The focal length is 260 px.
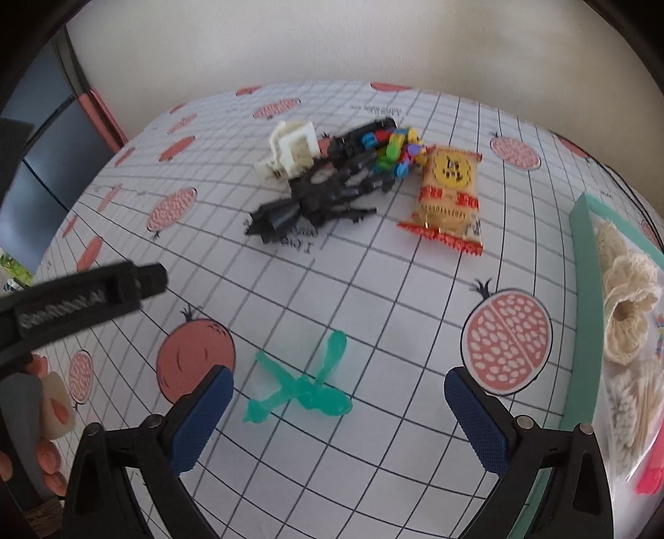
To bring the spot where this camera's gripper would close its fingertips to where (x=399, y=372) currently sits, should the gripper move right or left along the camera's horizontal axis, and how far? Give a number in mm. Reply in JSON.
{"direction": "right", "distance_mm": 32}

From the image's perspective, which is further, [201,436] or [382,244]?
[382,244]

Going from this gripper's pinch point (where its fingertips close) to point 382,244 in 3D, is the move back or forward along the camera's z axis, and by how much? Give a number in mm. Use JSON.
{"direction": "forward", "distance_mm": 36}

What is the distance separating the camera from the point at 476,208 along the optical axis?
0.14 meters

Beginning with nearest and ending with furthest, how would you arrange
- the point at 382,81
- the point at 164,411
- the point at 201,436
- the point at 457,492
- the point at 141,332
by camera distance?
1. the point at 201,436
2. the point at 457,492
3. the point at 164,411
4. the point at 141,332
5. the point at 382,81

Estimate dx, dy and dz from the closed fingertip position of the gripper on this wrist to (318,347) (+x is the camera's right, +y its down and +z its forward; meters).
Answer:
(-0.012, -0.006, 0.012)

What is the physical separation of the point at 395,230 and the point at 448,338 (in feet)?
0.26

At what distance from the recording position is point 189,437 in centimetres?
6.3

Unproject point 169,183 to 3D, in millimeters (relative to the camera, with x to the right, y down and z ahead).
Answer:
(-216, -141, 255)

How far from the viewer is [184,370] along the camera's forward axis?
14.5 centimetres

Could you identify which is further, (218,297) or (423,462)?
(218,297)

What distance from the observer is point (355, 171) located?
167 millimetres

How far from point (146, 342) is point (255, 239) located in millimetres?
122

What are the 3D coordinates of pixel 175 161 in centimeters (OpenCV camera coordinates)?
(-23.8, -19.4, 28.4)

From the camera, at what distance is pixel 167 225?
21.4cm

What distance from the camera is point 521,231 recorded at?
0.508 feet

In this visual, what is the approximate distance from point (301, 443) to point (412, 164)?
203 millimetres

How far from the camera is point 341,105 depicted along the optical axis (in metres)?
0.27

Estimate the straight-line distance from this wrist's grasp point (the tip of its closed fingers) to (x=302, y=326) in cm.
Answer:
3.3

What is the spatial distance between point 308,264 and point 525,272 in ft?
0.49

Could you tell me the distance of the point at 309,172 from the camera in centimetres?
16.5

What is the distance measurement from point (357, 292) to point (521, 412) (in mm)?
124

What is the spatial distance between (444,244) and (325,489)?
166mm

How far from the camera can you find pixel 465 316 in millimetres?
136

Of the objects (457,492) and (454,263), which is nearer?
(457,492)

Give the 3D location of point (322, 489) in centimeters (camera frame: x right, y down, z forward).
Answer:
(-0.8, 10.4, 10.6)

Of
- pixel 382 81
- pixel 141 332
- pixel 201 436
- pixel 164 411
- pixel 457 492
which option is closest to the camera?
pixel 201 436
